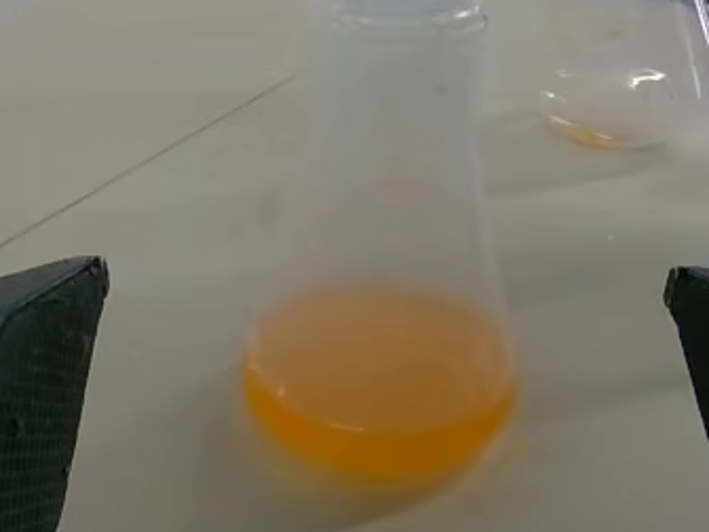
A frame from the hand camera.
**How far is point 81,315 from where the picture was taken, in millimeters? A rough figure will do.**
Approx. 92 mm

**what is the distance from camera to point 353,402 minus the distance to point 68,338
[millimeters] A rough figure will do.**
Approx. 145 mm

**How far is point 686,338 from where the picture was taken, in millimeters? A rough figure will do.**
Approx. 101 mm

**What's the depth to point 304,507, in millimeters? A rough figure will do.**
Approx. 219 mm

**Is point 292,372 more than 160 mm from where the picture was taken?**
Yep

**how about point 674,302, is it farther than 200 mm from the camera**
Nope

